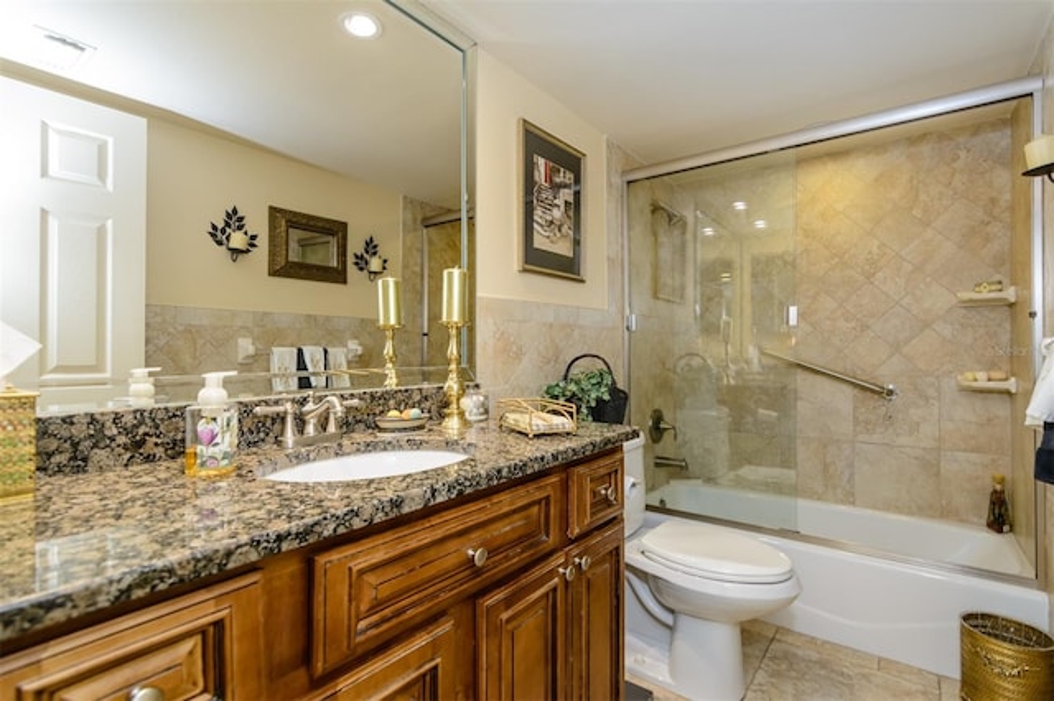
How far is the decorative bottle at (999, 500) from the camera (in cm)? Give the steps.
Endpoints: (998, 474), (998, 533)
True size: about 26.5 cm
Size in pixels = 533 - 474 = 59 px
Focal length: about 500 px
Depth = focal length * true size / size in pixels = 500 * 26.5 / 59 = 224.6 cm
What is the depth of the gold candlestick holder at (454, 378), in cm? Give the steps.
Endpoints: (454, 324), (454, 436)
True size: about 32.5 cm
Size in pixels = 436 - 324 = 112 px
Depth = focal length * true size / size in pixels = 500 * 32.5 / 112 = 145.1 cm
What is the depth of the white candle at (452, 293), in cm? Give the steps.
Endpoints: (455, 267), (454, 326)
True size: about 18.2 cm
Size in pixels = sqrt((455 - 454)^2 + (326 - 267)^2) = 59 px
Depth = focal length * true size / size in pixels = 500 * 18.2 / 59 = 154.2 cm
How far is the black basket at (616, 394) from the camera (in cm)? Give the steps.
Endpoints: (574, 356), (623, 423)
True size: about 31.3 cm
Size in pixels = sqrt((623 - 574)^2 + (423 - 356)^2) = 83 px
Depth = focal length * true size / size in pixels = 500 * 31.3 / 83 = 188.6 cm
